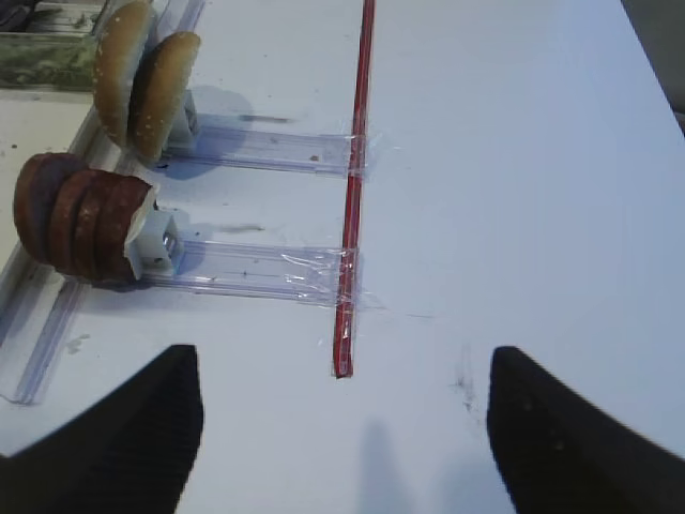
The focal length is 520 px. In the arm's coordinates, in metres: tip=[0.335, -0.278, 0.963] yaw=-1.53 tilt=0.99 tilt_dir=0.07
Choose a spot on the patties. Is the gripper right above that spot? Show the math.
Patties: pixel (80, 220)
Spot straight below the gripper: (352, 507)
Error right in the picture ~ -0.144 m
Error up in the picture ~ 0.129 m
Picture right, in the arm's axes = (cos(yaw), sin(yaw)) = (cos(-1.53), sin(-1.53)) = (0.041, -0.999)
Picture up, in the arm's axes = (-sin(yaw), cos(yaw)) = (0.999, 0.041)
Move = error right * picture right + error up * picture up = -0.144 * (0.041, -0.999) + 0.129 * (0.999, 0.041) = (0.123, 0.149) m
Target = tip + move = (0.335, -0.278) + (0.123, 0.149) = (0.458, -0.129) m
Distance to move = sqrt(0.123**2 + 0.149**2) = 0.193 m
Lined up (within 0.02 m)? 0.193 >= 0.02, so no
